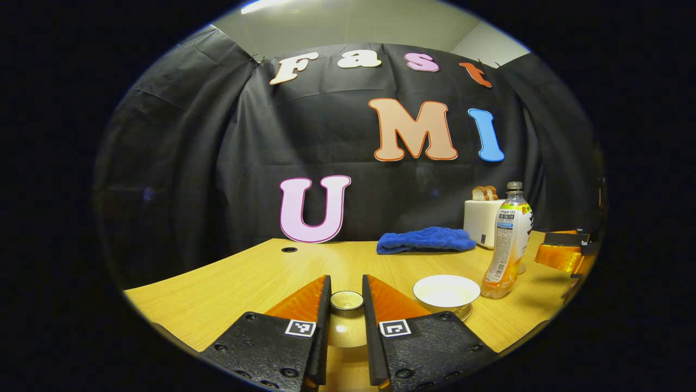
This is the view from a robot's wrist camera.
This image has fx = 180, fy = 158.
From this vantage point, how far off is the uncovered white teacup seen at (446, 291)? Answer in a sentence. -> The z-distance from the camera to the uncovered white teacup seen at (446, 291) is 0.148 metres.
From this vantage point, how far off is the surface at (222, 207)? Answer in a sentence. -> The z-distance from the camera to the surface at (222, 207) is 0.650 metres.
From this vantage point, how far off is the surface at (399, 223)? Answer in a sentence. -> The z-distance from the camera to the surface at (399, 223) is 0.724 metres.
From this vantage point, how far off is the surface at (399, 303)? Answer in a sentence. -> The z-distance from the camera to the surface at (399, 303) is 0.087 metres.
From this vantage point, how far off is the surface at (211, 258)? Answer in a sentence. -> The z-distance from the camera to the surface at (211, 258) is 0.561 metres.
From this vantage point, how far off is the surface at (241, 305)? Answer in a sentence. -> The z-distance from the camera to the surface at (241, 305) is 0.178 metres.
